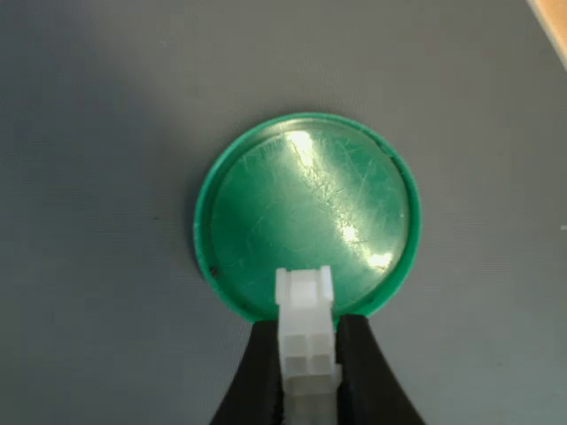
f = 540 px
Give a pixel on the green lid, and its distance along the optical axis in inches. Answer: [307, 212], 8.0 inches
How far is point [143, 360] from where the picture was taken (inches)? Answer: 8.3 inches
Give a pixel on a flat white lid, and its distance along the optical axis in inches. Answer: I can't tell, because I don't see any flat white lid.
